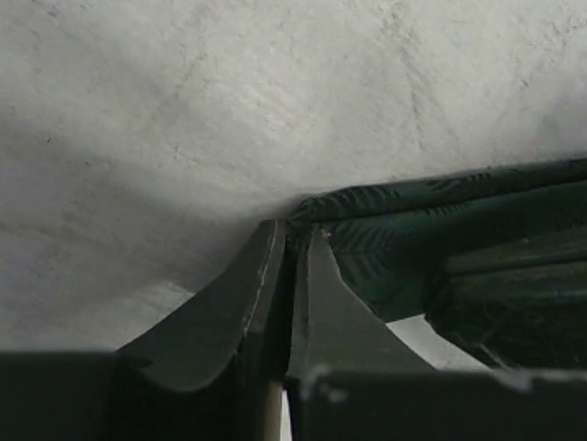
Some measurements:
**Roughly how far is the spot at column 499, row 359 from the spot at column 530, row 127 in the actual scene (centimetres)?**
7.6 cm.

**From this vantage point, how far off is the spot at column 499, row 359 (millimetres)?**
156 mm.

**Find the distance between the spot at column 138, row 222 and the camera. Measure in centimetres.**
13.3 cm.

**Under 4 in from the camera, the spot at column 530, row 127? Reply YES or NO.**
NO.

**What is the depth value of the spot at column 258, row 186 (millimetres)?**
146 mm.

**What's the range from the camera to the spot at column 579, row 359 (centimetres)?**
15.0 cm.

